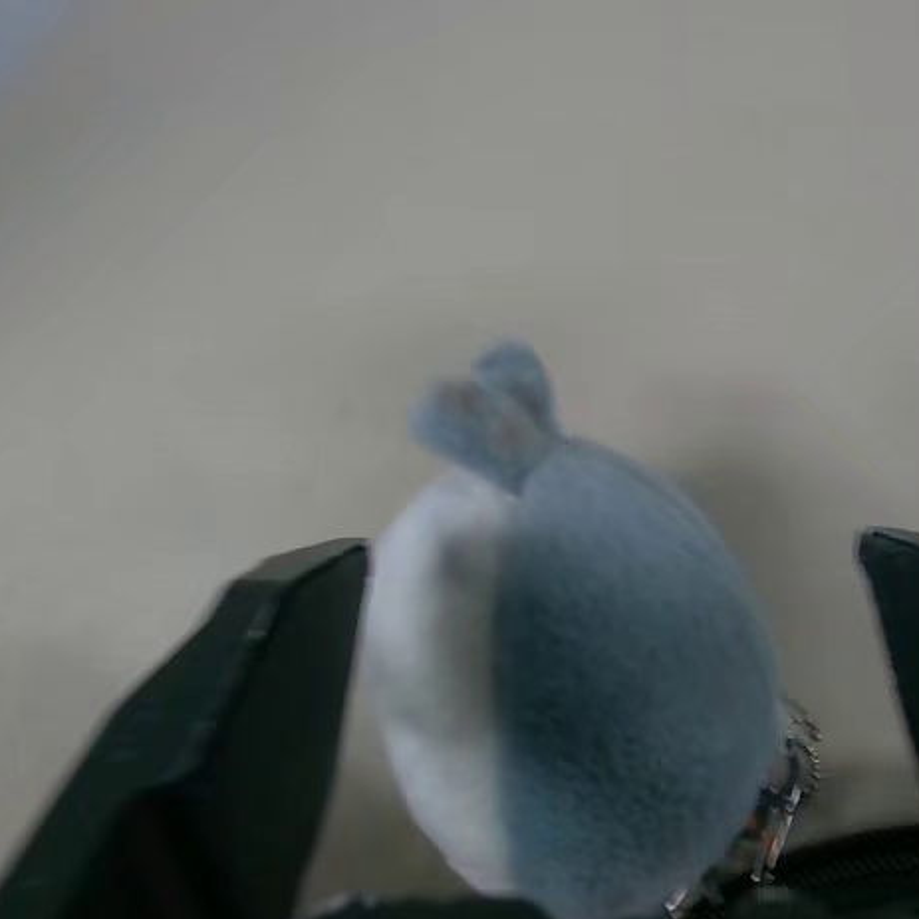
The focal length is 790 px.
Q: I need the width of the small plush toy at pixel (576, 693). Report lengths in cm.
A: 6.5
